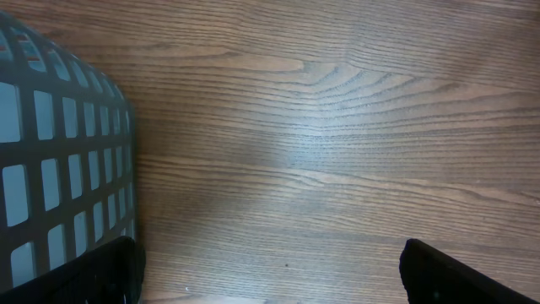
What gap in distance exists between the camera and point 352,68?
1.020 ft

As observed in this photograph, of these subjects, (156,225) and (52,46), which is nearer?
(52,46)

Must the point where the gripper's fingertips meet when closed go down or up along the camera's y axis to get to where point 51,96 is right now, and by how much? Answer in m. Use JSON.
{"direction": "up", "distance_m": 0.064}

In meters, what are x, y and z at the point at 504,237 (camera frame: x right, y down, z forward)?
(0.294, 0.107, 0.342)

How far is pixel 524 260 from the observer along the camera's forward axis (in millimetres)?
347

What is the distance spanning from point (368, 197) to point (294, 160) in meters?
0.099

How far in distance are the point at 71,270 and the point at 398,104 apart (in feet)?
1.085

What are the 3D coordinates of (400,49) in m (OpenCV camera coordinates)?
(0.148, -0.119, 0.312)

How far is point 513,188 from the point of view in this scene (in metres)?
0.336

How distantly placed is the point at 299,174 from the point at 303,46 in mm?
145

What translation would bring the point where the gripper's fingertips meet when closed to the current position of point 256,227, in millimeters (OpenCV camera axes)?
(-16, 54, 227)

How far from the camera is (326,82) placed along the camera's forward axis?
31.0 centimetres

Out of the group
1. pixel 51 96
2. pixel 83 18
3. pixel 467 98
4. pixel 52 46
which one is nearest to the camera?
pixel 51 96

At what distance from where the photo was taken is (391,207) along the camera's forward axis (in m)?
0.329

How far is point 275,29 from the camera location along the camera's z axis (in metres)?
0.302

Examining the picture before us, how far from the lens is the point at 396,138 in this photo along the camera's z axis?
0.322 m

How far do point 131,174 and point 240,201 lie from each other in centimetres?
12.0

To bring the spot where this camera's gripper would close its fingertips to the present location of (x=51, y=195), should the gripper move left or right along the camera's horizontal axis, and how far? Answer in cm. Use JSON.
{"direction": "left", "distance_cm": 11.5}

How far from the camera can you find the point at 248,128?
31.0 cm

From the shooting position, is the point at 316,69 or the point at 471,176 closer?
the point at 316,69

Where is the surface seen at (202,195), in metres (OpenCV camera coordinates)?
(-0.078, 0.049, 0.315)

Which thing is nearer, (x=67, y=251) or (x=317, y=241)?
(x=67, y=251)

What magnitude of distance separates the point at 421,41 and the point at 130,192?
359mm

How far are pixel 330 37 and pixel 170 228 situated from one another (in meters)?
0.284

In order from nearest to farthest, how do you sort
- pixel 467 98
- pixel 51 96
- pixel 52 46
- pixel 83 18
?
1. pixel 51 96
2. pixel 52 46
3. pixel 83 18
4. pixel 467 98

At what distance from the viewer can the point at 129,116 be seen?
10.85 inches

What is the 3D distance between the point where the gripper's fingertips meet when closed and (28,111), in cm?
13.0
